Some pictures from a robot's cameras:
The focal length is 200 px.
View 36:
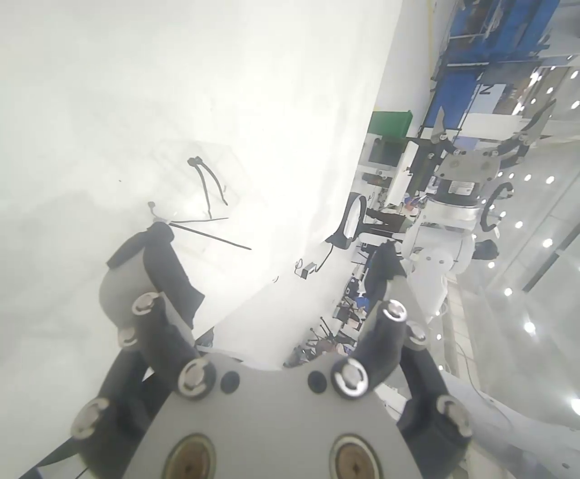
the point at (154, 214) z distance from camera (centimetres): 18.1
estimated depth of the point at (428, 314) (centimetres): 38.3
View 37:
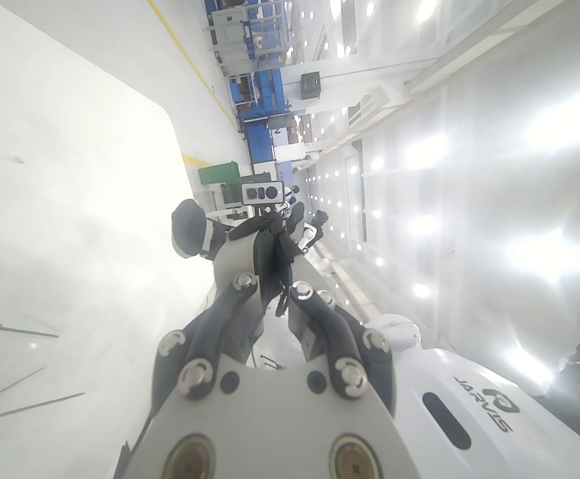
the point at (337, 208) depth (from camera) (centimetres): 690.1
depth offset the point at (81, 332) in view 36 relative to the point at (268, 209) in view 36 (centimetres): -15.7
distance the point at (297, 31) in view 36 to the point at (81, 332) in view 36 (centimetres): 38.5
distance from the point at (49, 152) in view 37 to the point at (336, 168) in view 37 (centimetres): 702.0
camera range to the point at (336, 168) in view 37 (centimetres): 658.1
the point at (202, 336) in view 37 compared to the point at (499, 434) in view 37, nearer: point at (202, 336) in view 37
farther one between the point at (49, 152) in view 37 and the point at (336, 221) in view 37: point at (336, 221) in view 37
